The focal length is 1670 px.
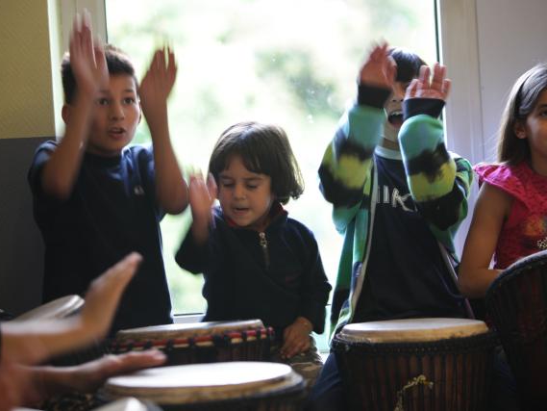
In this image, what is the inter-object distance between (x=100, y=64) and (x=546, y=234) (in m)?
1.34

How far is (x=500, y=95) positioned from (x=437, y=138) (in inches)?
48.7

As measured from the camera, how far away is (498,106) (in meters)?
5.82

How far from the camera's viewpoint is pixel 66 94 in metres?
4.94

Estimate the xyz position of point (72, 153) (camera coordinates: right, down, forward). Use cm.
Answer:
(-54, -14, 445)

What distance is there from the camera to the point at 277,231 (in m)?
4.98

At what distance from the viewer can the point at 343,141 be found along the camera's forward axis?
4624mm

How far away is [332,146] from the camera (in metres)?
4.73

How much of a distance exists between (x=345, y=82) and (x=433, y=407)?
2067 millimetres

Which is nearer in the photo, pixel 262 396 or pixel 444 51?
pixel 262 396

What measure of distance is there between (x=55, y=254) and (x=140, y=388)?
1.64 meters

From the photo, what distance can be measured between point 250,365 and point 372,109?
1212mm

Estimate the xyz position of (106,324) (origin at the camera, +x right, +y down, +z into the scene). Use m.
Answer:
(-0.29, 0.21, 2.90)

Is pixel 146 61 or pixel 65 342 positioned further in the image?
pixel 146 61

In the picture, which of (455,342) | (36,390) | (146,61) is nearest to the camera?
(36,390)

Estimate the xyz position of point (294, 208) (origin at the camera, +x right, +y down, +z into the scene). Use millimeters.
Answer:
(74, 10, 5859)

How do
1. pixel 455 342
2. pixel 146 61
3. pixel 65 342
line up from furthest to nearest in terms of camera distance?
pixel 146 61 > pixel 455 342 > pixel 65 342

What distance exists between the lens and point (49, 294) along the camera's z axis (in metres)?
4.72

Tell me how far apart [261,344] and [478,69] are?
203cm

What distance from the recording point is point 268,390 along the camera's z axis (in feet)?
10.7

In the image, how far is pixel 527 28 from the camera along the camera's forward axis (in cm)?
585

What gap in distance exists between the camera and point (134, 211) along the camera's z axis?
489cm
